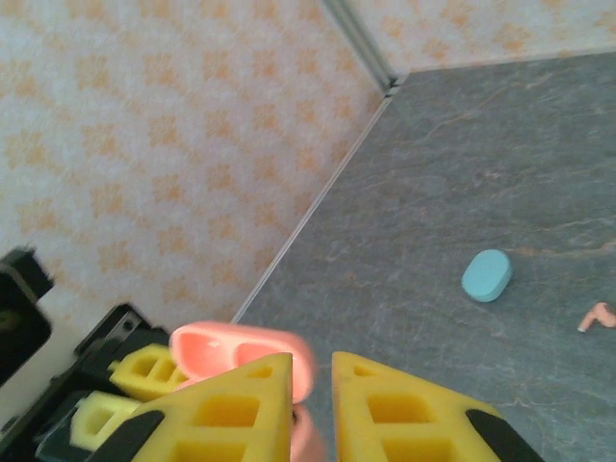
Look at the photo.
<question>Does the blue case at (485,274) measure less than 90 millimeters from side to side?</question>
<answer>yes</answer>
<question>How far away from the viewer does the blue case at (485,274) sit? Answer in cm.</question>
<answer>~41.3 centimeters</answer>
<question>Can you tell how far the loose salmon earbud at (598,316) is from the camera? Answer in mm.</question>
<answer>~341 millimeters</answer>
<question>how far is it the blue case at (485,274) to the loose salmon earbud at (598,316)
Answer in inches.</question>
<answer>~4.1 inches</answer>
